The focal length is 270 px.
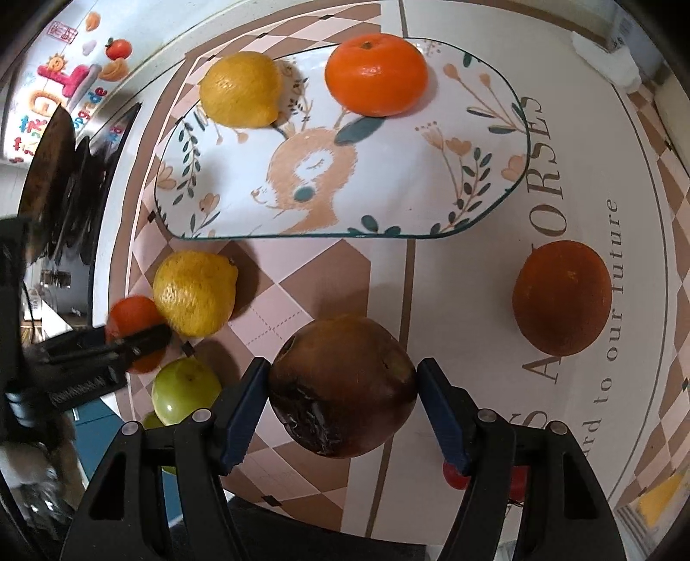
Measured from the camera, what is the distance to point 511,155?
106 mm

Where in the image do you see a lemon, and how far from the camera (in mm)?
[239, 89], 120 mm

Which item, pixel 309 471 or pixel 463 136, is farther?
pixel 309 471

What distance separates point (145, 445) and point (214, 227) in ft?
0.455

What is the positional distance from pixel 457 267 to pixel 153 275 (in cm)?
25.4

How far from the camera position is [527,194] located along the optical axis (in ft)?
0.408

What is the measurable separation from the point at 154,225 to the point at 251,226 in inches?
5.89

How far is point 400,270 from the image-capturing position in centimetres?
14.5

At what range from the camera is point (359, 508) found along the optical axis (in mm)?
146

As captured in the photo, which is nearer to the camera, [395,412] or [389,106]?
[395,412]

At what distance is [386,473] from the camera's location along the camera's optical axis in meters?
0.142

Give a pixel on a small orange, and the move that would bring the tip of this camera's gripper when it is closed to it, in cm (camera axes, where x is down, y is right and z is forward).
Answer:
(375, 74), offset (-15.0, 1.6, -2.6)

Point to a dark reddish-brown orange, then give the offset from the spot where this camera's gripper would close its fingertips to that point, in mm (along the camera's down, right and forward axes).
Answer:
(563, 298), offset (-34, 88, -48)

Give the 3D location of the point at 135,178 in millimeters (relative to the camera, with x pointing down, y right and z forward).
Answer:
(-142, -258, 232)

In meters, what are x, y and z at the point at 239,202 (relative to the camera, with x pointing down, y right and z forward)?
(-0.063, -0.072, 0.168)

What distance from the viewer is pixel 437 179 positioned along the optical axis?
0.433ft

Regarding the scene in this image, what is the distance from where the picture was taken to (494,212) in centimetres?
13.0

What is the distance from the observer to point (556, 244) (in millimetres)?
91

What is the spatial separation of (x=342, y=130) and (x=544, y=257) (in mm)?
139

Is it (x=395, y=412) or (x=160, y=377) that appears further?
(x=160, y=377)

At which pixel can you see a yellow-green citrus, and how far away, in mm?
(194,291), 130 mm

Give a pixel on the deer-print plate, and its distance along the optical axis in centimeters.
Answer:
(388, 181), 14.0 centimeters
